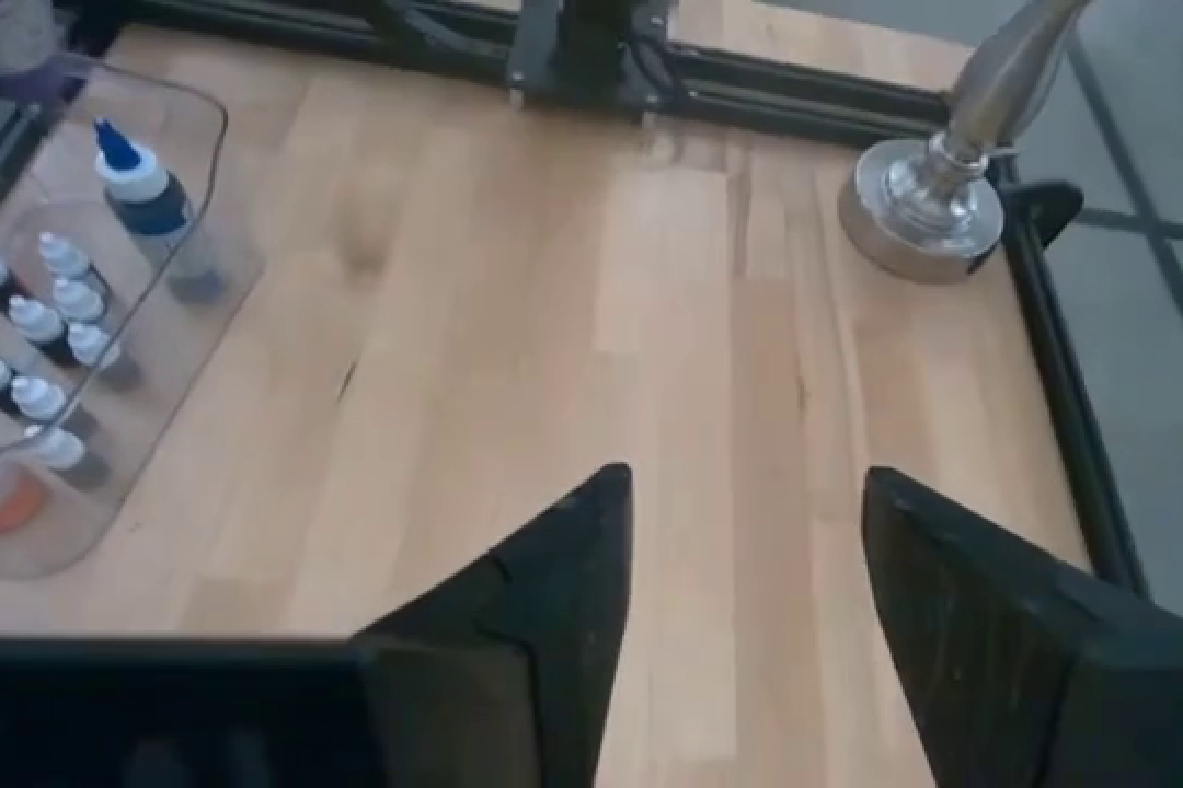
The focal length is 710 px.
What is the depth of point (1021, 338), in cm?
55.1
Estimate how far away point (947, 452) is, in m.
0.485
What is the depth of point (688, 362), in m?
0.482
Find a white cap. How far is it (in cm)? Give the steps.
Position in the image: (60, 449)
Endpoints: (35, 426), (74, 464)
Apparent span = sqrt((74 - 35)^2 + (464 - 426)^2) = 54 px
Real span ≈ 2.6 cm
Depth = focal length * real span / apparent span = 710 * 2.6 / 54 = 34.2 cm
